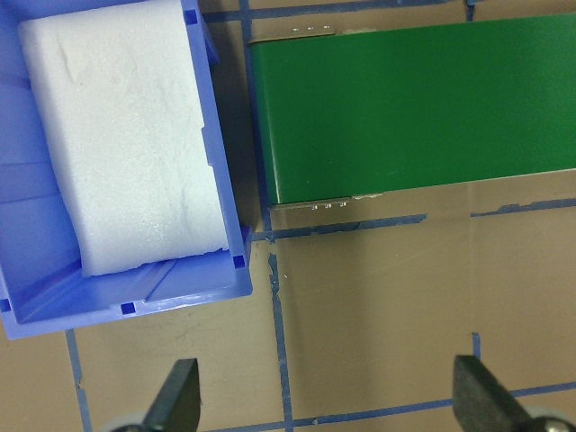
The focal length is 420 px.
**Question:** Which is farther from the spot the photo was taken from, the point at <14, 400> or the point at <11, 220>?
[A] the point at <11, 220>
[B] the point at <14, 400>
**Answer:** B

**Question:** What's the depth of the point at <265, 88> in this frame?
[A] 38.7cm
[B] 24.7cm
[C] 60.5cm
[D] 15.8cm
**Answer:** A

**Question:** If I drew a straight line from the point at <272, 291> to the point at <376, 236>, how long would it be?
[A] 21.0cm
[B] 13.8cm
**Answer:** B

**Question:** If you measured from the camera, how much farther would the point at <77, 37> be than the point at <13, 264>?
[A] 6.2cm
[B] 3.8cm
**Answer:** A

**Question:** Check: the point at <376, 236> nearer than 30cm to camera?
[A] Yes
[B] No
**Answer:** B

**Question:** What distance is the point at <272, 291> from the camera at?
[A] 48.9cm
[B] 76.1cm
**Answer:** A

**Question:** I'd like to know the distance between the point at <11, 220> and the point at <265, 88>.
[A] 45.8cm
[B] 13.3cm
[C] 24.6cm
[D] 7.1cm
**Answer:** C

